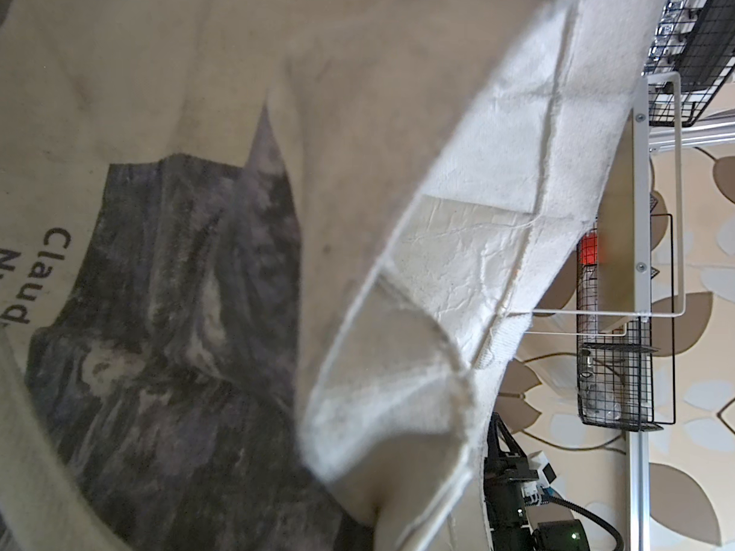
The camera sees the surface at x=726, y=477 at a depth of 0.644 m.
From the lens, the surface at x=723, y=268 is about 0.707 m away.
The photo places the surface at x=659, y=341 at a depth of 0.710 m.
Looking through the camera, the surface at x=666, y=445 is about 0.684 m away.
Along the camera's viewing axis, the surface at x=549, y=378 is 0.788 m out.
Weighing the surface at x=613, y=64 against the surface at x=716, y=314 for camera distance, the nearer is the surface at x=613, y=64.
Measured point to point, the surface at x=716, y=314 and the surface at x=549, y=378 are 0.302 m apart.
